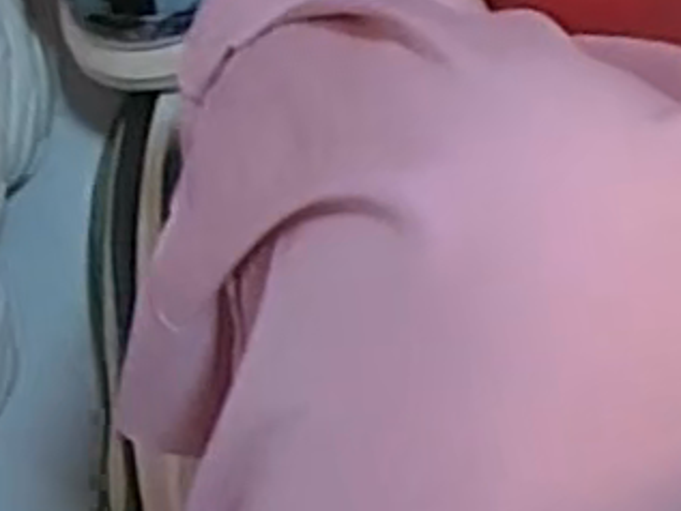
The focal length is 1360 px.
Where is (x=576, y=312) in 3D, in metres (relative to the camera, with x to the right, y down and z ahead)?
(0.039, 0.009, 0.239)

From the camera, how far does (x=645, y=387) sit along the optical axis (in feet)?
0.796

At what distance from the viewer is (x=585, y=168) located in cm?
24.5

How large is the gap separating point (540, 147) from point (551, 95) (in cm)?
1.4

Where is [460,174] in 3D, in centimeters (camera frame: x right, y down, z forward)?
(2.0, -1.4, 24.2)

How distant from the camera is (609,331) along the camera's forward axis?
241mm

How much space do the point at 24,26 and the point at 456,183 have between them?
0.463 meters

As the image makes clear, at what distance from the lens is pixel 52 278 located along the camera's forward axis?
2.249 feet

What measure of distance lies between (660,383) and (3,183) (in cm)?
44.9

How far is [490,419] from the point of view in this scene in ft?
0.776

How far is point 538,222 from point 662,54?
0.092 metres

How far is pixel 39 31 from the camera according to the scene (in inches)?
26.24

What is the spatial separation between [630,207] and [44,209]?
472 mm

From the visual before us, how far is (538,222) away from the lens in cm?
23.9

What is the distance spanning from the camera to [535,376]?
0.779ft

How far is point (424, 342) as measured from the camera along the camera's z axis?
240 mm

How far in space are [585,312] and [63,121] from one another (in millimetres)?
485

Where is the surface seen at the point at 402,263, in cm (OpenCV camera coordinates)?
(1.1, 0.1, 24.6)
